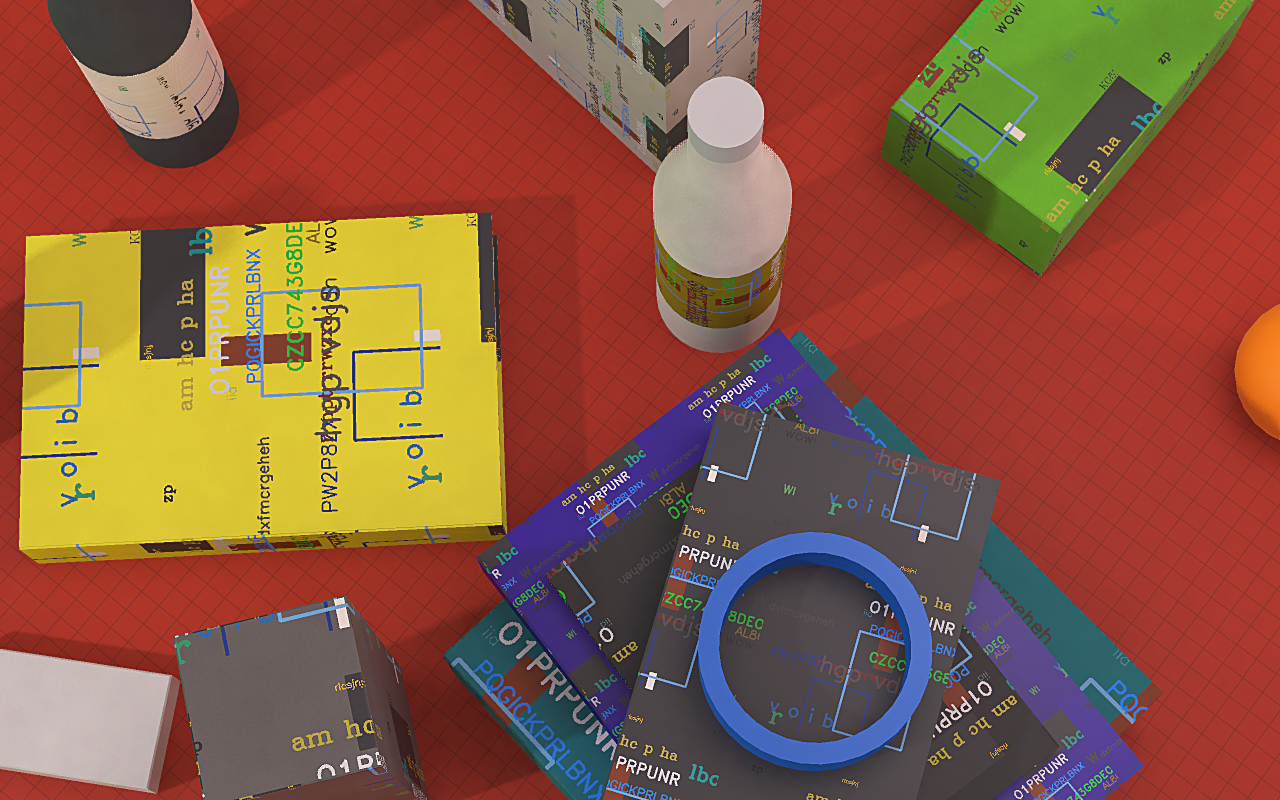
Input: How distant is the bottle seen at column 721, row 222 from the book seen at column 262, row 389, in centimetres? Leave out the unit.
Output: 25.1
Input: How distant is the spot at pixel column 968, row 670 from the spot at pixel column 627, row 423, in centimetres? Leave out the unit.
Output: 22.7
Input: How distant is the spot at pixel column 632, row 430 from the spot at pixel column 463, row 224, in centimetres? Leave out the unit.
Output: 12.7
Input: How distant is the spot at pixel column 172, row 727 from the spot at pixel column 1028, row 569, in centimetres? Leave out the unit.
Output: 40.0
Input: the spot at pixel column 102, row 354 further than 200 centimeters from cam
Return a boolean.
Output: false
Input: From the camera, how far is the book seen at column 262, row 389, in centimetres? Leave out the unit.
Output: 109.2
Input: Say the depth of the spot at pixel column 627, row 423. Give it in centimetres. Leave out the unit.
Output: 111.9
